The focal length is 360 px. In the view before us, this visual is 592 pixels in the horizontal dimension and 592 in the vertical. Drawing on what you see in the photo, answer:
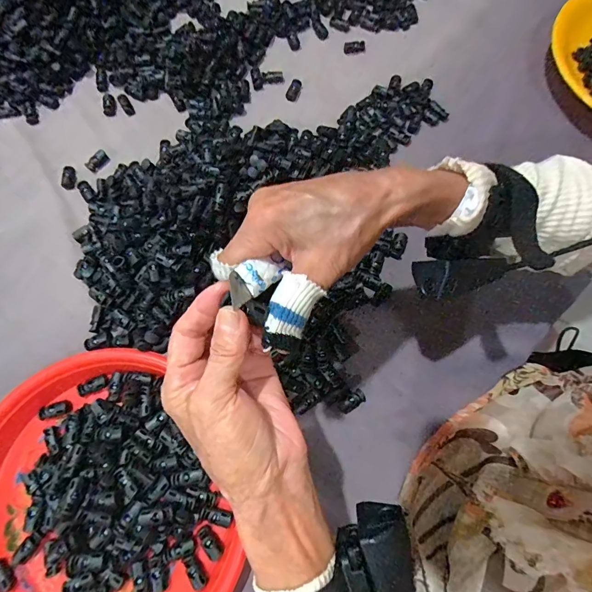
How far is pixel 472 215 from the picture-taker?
0.22m

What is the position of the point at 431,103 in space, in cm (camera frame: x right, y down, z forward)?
(16.9, -23.9, 45.1)

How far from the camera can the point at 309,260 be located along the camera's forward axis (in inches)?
7.87

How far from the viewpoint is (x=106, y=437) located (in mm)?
322

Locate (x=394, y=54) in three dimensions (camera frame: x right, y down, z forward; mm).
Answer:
(131, -324, 486)

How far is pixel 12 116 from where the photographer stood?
0.45 metres

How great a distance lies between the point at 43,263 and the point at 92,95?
0.23m

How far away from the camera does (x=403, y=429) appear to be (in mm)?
348

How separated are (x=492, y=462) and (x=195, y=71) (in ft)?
1.73

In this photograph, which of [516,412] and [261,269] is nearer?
[261,269]

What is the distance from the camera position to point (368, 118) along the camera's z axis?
1.469 feet

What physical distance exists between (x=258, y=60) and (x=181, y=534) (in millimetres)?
542

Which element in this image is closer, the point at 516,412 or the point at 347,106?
the point at 516,412

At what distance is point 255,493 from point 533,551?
0.15m

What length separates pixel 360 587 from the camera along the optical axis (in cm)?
21.4

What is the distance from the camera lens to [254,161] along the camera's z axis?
0.39 meters

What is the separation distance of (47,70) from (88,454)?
463 millimetres

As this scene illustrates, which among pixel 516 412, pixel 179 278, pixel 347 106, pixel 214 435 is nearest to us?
pixel 214 435

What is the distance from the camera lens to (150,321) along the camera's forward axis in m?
0.36

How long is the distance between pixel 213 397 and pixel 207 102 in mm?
400

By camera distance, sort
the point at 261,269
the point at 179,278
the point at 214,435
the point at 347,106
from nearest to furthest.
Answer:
the point at 214,435, the point at 261,269, the point at 179,278, the point at 347,106

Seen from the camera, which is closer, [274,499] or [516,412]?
[274,499]

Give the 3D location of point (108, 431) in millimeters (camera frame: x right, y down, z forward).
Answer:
(-168, 121, 325)
